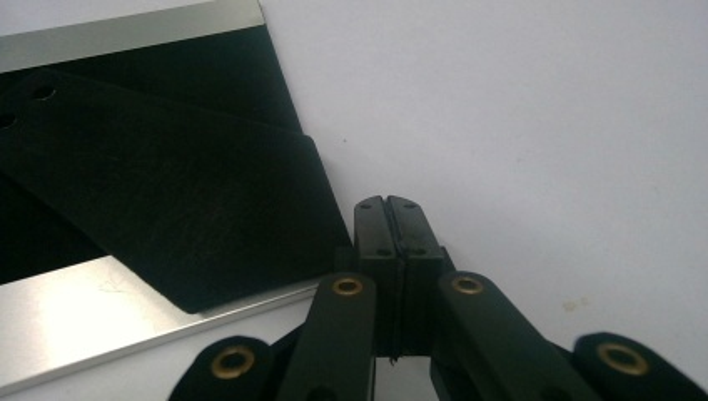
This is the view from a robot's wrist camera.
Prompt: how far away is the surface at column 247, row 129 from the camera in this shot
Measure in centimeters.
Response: 13.9 cm

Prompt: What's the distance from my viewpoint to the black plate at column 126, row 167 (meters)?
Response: 0.128 m

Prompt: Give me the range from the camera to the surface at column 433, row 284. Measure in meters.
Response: 0.073 m

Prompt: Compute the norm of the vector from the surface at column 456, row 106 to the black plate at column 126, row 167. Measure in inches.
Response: 5.1 in

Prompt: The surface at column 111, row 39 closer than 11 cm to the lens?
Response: No

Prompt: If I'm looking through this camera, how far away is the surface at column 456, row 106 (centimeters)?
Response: 15.1 cm

